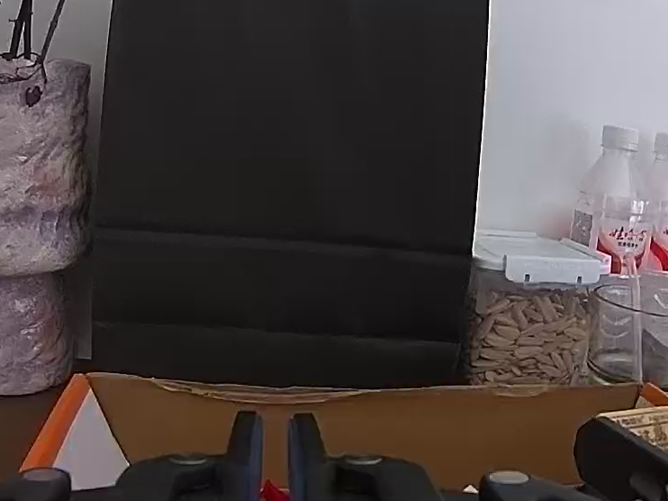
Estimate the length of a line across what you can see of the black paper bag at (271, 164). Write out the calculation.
Actual size ≈ 25.2 cm
Opposite edges: (98, 153), (478, 178)
Size in pixels = √((478 − 98)² + (178 − 153)²) = 381 px
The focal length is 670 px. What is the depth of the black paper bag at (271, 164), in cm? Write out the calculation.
Depth = focal length × actual size ÷ size in pixels = 670 × 25.2 ÷ 381 = 44.3 cm
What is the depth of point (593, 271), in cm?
44.7
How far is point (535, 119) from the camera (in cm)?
53.8
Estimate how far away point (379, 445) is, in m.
0.35
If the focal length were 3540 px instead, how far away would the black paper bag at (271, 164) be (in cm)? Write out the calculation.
Depth = focal length × actual size ÷ size in pixels = 3540 × 25.2 ÷ 381 = 234.1 cm
